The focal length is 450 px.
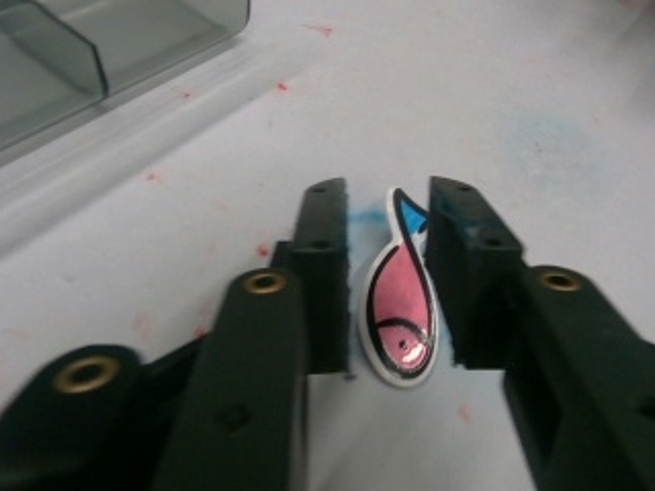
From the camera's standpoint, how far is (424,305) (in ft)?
0.375

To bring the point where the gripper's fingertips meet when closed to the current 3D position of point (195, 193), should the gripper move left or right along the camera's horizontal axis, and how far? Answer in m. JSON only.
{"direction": "left", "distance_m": 0.053}

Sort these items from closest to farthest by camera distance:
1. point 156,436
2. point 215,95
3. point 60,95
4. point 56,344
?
point 156,436
point 56,344
point 60,95
point 215,95

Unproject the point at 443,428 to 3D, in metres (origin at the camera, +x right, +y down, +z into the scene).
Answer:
(0.030, 0.047, 0.112)

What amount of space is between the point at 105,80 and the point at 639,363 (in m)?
0.148

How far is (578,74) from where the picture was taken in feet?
0.687

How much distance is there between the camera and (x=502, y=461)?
0.110 metres

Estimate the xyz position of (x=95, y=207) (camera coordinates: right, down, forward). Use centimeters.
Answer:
(-6.5, -1.1, 13.0)

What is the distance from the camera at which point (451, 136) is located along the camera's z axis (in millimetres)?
170

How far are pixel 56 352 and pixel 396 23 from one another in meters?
0.187

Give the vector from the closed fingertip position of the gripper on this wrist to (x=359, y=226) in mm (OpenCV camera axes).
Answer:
(-4, -2, 33)

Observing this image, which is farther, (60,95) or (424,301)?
(60,95)

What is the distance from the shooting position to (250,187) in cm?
14.2

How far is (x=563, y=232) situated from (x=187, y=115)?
0.138 metres

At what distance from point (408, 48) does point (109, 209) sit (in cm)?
14.1

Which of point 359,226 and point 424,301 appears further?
point 359,226

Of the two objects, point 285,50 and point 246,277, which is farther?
point 285,50

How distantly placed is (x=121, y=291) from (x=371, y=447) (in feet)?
0.244

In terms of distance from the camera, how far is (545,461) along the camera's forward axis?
0.210 ft

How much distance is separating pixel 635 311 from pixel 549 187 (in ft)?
0.177

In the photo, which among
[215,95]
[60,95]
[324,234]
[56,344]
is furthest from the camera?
[215,95]

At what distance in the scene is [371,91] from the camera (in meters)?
0.176

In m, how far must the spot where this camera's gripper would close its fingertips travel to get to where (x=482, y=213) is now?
0.024

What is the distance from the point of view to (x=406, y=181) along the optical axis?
0.154 meters

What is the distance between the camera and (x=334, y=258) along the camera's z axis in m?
0.083

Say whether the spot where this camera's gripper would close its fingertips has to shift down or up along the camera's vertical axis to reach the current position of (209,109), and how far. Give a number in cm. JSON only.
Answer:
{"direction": "up", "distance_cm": 4.2}

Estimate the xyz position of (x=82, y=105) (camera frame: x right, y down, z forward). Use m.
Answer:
(-0.073, -0.042, 0.139)
